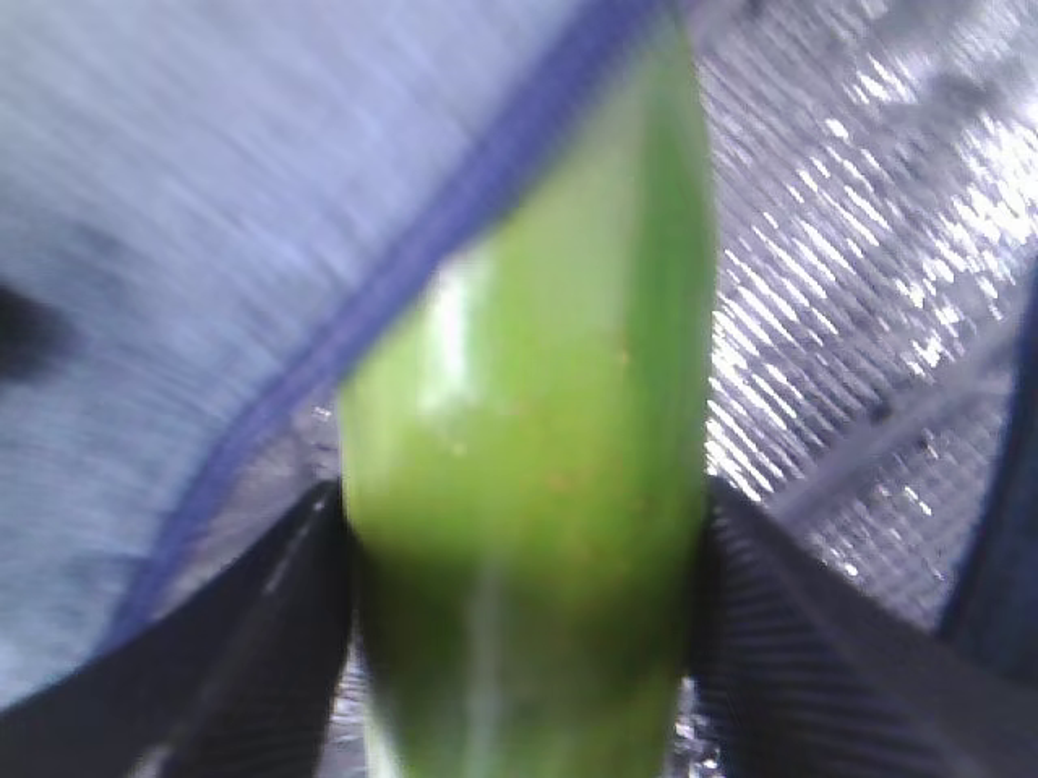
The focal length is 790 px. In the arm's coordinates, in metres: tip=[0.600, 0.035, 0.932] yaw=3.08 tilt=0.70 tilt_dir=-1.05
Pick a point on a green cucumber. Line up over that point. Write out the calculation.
Green cucumber: pixel (536, 456)
Spot straight below the gripper: (515, 526)
Gap right in the image ≈ 0.013 m
Gap up in the image ≈ 0.010 m
Image right, in the arm's axes = (cos(yaw), sin(yaw)) = (cos(3.08), sin(3.08)) = (-0.998, 0.062)
Image up, in the arm's axes = (-sin(yaw), cos(yaw)) = (-0.062, -0.998)
Move = gap right · image right + gap up · image up = 0.013 · (-0.998, 0.062) + 0.010 · (-0.062, -0.998) = (-0.014, -0.009) m
Goal = tip + move = (0.600, 0.035) + (-0.014, -0.009) = (0.586, 0.026) m
Distance to move = √((-0.014)² + (-0.009)²) = 0.017 m
Lined up before moving (within 0.02 m)? 0.017 < 0.02, so yes
